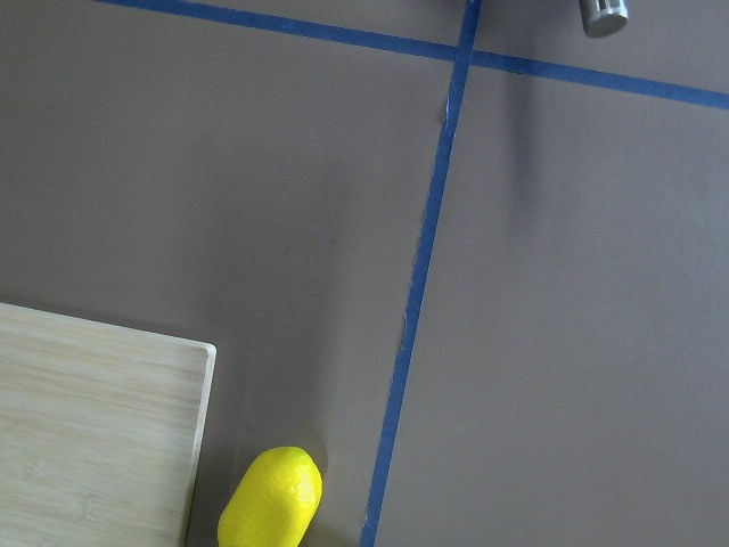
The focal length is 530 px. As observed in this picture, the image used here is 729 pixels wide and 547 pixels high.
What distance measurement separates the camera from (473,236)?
0.36 metres

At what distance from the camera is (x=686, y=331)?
0.36 metres

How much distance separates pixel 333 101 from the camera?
0.36m

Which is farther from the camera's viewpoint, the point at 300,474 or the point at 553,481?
the point at 553,481

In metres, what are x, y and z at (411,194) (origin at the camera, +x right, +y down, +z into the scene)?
(0.032, -0.053, 0.362)

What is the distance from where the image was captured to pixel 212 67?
14.47 inches

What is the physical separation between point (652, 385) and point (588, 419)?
0.05 meters

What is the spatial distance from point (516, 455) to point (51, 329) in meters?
0.33

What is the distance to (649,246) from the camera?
356 millimetres

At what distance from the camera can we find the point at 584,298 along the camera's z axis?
1.177 ft

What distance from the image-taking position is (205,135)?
1.209 ft

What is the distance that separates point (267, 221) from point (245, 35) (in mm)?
130

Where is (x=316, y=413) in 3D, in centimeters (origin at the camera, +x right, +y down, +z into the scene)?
(-3.5, 9.9, 36.8)

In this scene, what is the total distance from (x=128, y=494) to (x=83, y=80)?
293 mm

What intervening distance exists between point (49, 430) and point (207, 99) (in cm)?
25.7

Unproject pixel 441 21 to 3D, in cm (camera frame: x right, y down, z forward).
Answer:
(5.1, -17.1, 35.9)

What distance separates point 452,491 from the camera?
0.36 meters

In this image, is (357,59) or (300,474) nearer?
(300,474)

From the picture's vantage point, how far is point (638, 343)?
1.174 ft

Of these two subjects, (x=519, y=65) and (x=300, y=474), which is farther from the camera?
(x=519, y=65)

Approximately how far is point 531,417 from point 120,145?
344 mm
